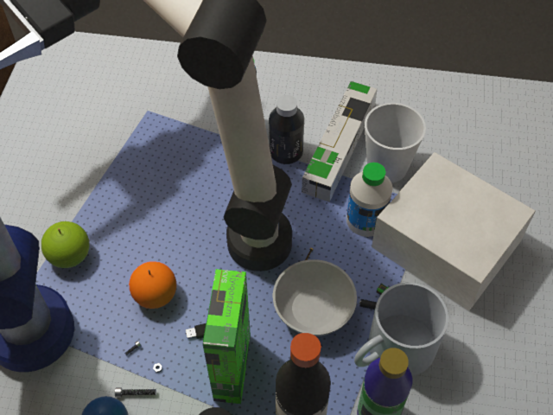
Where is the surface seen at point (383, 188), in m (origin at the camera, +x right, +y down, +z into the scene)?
(0.143, -0.026, 1.043)

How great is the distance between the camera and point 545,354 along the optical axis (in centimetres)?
101.4

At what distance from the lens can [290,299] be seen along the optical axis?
1050 mm

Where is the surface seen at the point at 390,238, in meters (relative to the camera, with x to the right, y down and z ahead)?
(0.154, 0.041, 1.053)

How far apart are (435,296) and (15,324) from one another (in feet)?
1.649

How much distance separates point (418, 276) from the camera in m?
1.072

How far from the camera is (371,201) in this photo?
104.5 cm

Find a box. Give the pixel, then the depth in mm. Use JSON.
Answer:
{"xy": [451, 229], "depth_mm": 1028}

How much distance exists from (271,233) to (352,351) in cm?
18.8

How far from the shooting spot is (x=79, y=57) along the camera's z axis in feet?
4.321

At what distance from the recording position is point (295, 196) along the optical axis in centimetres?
115.4

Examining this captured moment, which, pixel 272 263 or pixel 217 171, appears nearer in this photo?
pixel 272 263

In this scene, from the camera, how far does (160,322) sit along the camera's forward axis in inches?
40.93

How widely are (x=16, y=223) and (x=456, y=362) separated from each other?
2.117ft

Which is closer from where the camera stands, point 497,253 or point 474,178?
point 497,253

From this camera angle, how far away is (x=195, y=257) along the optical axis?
3.595 feet

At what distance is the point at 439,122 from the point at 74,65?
609 millimetres

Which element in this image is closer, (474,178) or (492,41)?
(474,178)
